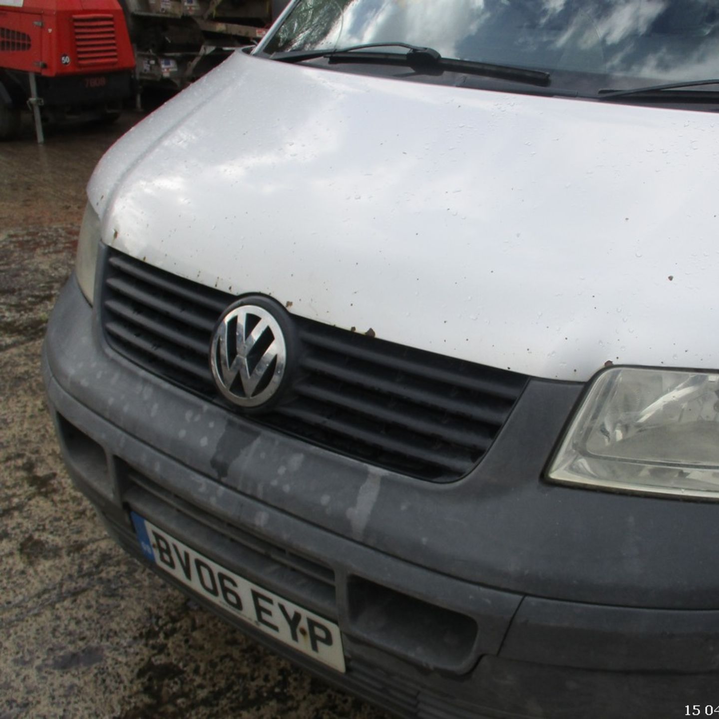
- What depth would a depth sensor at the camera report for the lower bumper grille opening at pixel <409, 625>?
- 1.82 m.
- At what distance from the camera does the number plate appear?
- 1.97 m.
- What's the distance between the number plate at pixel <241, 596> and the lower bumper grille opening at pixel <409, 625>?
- 0.31 m.
